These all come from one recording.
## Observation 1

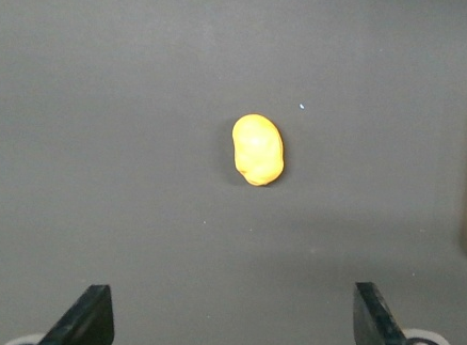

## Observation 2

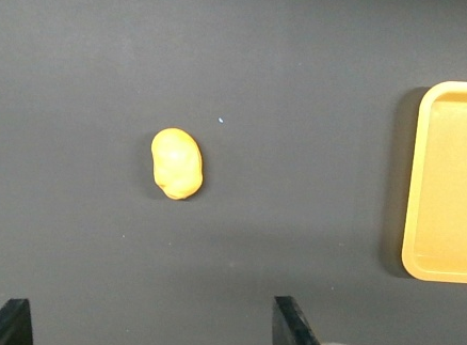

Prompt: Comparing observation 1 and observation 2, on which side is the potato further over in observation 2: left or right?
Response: left

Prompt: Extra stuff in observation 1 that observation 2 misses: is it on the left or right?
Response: left

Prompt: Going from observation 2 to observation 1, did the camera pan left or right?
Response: left

